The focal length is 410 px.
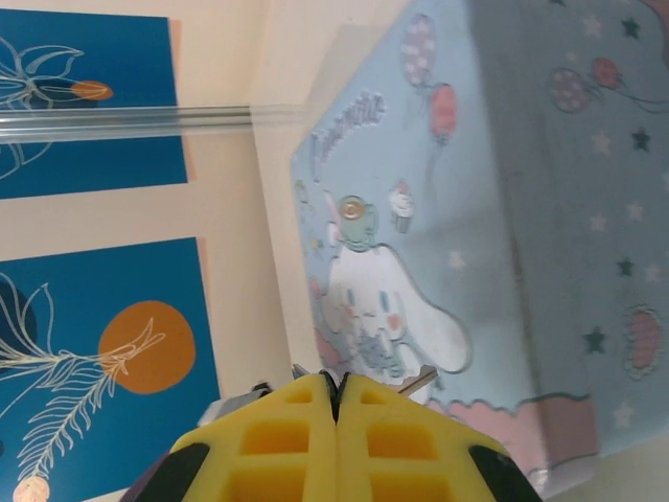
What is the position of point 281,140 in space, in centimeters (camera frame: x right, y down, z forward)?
(-7.0, -15.2, 56.5)

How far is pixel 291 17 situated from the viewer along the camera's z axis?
1.493 feet

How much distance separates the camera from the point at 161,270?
752 mm

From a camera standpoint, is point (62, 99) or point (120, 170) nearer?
point (62, 99)

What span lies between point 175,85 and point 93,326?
0.44 meters

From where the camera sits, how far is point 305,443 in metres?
0.07

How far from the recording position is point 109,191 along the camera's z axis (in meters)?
0.75

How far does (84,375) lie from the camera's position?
27.18 inches

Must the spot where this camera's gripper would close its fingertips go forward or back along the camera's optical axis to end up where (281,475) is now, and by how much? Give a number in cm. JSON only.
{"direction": "back", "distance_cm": 3.5}

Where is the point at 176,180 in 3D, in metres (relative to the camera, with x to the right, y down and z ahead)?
(-0.299, -0.135, 0.784)

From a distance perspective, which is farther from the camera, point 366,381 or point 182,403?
point 182,403

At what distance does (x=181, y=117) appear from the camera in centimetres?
78.2

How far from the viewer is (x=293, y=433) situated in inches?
2.84

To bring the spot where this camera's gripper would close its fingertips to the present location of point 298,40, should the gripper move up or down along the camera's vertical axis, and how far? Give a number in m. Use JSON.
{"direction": "up", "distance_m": 0.261}

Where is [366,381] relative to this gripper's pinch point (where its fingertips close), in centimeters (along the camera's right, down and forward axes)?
(0.6, -0.6, -0.8)

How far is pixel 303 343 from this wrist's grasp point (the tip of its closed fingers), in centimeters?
52.6

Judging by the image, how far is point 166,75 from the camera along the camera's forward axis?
66.9 centimetres

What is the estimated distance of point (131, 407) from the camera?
0.70m

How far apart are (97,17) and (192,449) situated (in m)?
0.63

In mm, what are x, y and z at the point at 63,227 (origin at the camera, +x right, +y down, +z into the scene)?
(-473, -41, 715)

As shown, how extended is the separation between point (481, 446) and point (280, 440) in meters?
0.03

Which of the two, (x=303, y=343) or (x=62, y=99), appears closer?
(x=303, y=343)

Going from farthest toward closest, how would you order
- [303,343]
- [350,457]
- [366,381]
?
[303,343] > [366,381] > [350,457]

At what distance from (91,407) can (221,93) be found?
1.942ft

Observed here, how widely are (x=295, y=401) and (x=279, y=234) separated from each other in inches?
23.27

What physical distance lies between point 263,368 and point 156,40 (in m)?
0.57

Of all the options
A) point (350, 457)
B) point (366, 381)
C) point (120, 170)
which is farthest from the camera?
point (120, 170)
